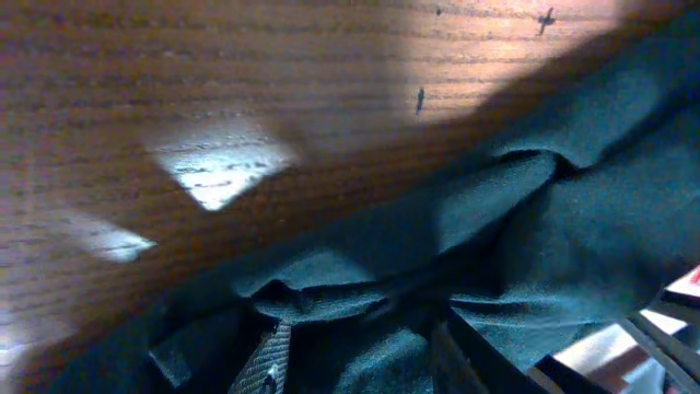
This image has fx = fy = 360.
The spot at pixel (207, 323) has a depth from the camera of 0.080 m.
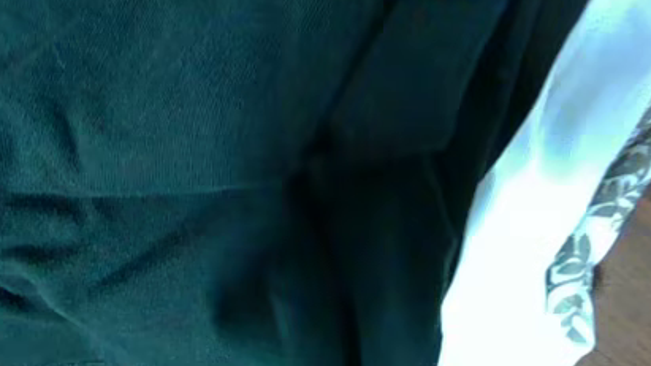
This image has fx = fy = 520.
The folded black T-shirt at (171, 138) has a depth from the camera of 0.091 m.
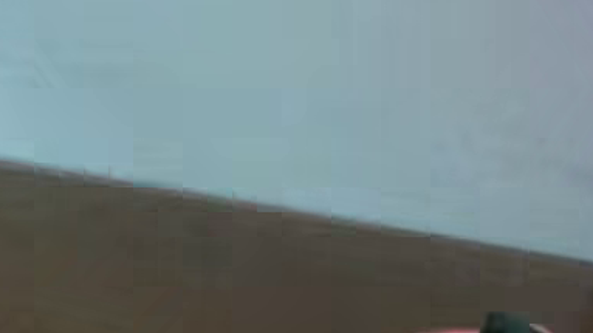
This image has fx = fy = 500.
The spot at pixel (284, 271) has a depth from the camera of 0.515 m.
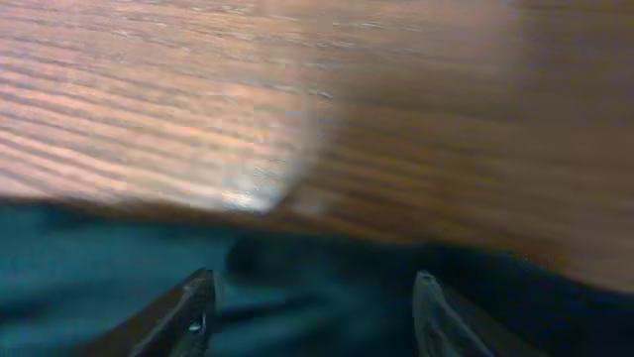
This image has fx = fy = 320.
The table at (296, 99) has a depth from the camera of 0.111 m.
